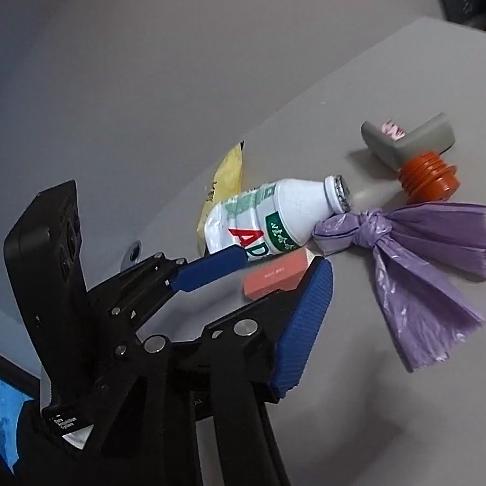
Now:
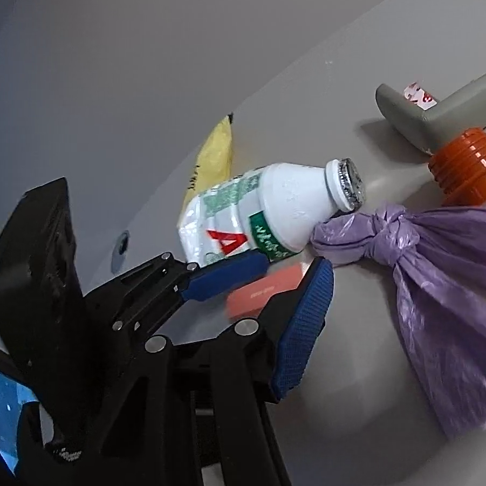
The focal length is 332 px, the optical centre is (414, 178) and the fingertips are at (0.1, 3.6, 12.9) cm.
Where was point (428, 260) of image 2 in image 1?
[398, 242]
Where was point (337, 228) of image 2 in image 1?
[333, 223]
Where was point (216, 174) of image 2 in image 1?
[230, 189]
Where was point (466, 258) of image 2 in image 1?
[424, 238]
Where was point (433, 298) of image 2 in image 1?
[401, 265]
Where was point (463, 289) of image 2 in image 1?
[422, 260]
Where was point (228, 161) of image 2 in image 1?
[239, 180]
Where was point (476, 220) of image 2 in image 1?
[428, 210]
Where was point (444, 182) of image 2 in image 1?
[407, 187]
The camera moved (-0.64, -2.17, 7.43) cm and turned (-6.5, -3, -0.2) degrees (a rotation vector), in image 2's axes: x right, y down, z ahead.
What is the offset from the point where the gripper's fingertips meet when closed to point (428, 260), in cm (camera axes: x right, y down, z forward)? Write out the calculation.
Same point in image 1: (398, 242)
Lens distortion: small
Corrected for the turn = (398, 242) rotated by (6.5, 3, 0.2) degrees = (415, 204)
Parallax in y = 204 − 260 = -56 px
Pixels from centre = 204 − 178 = 26 px
Depth = (focal length × move down − pixels from centre × move ahead) / parallax = (332 × (-2.17) − 26 × 7.43) / (-56) = (-720.44 − 193.18) / (-56) = -913.62 / (-56) = 16.3 cm
Right of the camera = (x − centre x) × depth / focal length = (428 − 414) × 16.3 / 332 = 0.7 cm
Down from the camera = (y − centre y) × depth / focal length = (260 − 178) × 16.3 / 332 = 4.0 cm
Offset = (right, down, depth) − fingertips = (0.7, 4.0, 16.3) − (0.1, 3.6, 12.9) = (0.6, 0.4, 3.4) cm
If I closed now, would that point be between the fingertips? no
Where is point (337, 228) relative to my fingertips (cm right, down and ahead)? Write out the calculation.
Same point in image 1: (333, 223)
Lens distortion: small
Corrected for the turn = (333, 223) rotated by (6.5, 3, 0.2) degrees = (352, 185)
Parallax in y = 185 − 228 = -43 px
Pixels from centre = 185 − 178 = 7 px
Depth = (focal length × move down − pixels from centre × move ahead) / parallax = (332 × (-2.17) − 7 × 7.43) / (-43) = (-720.44 − 52.01) / (-43) = -772.45 / (-43) = 18.0 cm
Right of the camera ≈ -4.3 cm
Down from the camera ≈ 2.8 cm
Offset = (right, down, depth) − fingertips = (-4.3, 2.8, 18.0) − (0.1, 3.6, 12.9) = (-4.4, -0.8, 5.1) cm
If I closed now, would that point be between the fingertips? no
